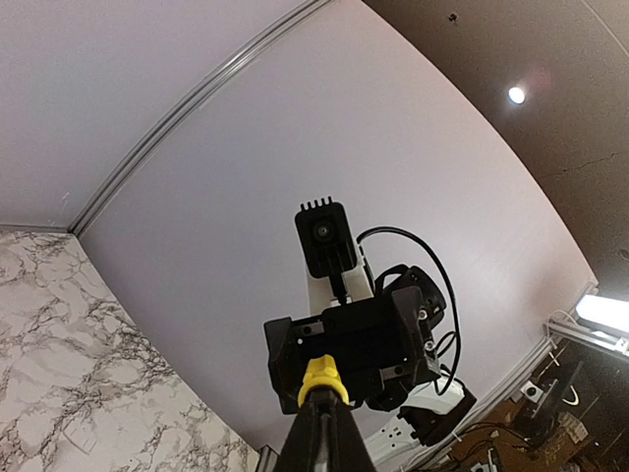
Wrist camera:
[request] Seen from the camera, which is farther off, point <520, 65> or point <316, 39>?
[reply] Point <520, 65>
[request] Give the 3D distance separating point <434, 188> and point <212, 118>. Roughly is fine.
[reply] 54 centimetres
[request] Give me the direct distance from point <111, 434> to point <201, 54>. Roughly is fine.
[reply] 75 centimetres
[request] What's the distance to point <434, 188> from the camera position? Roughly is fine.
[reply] 71 centimetres
